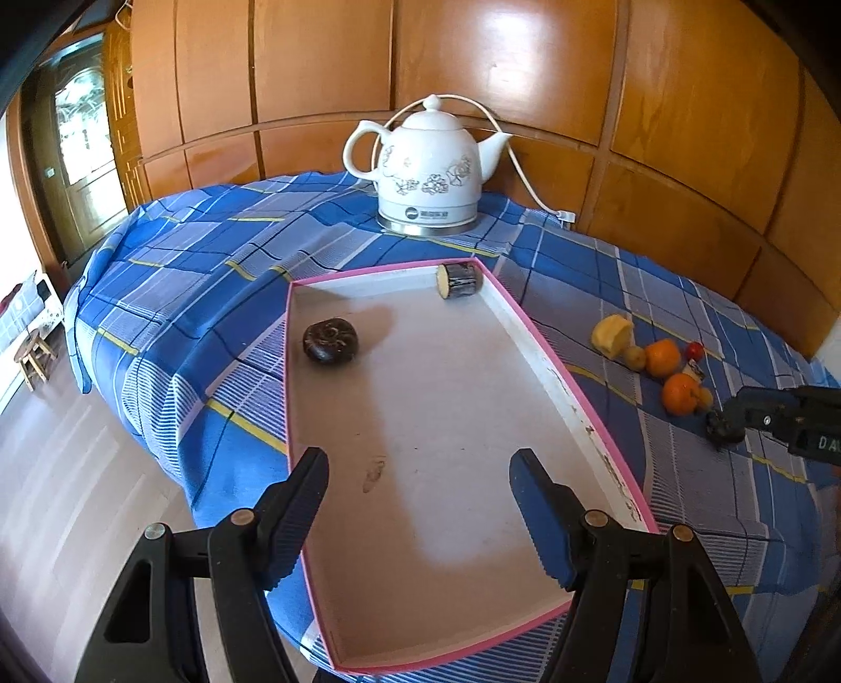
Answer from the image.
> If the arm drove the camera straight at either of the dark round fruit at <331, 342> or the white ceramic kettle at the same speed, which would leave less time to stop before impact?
The dark round fruit.
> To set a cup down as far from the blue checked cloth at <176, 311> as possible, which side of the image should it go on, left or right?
Right.
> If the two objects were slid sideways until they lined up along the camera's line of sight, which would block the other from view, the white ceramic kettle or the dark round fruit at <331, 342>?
The dark round fruit.
